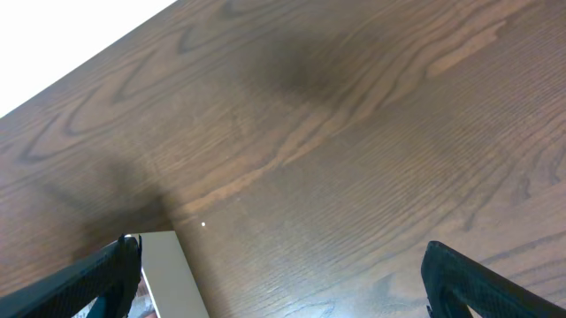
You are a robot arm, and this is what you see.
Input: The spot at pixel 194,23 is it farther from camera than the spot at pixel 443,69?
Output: Yes.
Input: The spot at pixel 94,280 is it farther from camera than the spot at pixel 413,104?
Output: No.
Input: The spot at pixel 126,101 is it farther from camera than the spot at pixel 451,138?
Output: Yes.
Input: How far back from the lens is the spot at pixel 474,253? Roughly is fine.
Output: 32 cm.
